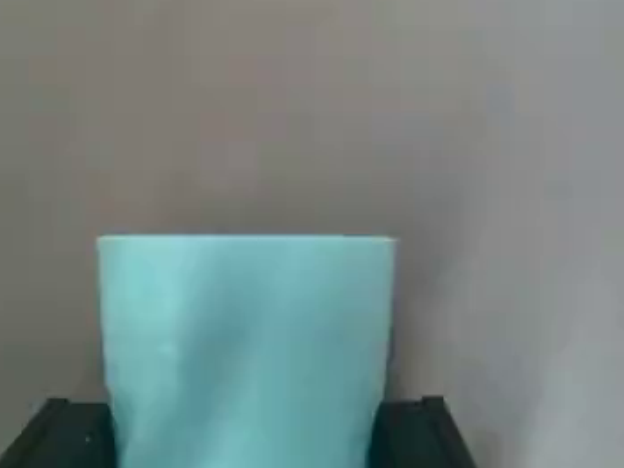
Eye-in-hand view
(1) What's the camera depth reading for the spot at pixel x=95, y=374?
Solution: The spot at pixel x=95, y=374 appears at a camera distance of 0.207 m.
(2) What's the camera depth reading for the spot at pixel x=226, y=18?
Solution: The spot at pixel x=226, y=18 appears at a camera distance of 0.223 m.
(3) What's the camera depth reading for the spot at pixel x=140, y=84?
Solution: The spot at pixel x=140, y=84 appears at a camera distance of 0.221 m.
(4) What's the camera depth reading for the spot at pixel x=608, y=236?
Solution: The spot at pixel x=608, y=236 appears at a camera distance of 0.201 m.
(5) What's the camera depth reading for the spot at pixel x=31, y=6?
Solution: The spot at pixel x=31, y=6 appears at a camera distance of 0.230 m.
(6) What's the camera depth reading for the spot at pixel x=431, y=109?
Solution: The spot at pixel x=431, y=109 appears at a camera distance of 0.212 m.
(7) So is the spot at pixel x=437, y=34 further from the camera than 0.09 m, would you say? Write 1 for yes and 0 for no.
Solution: 1
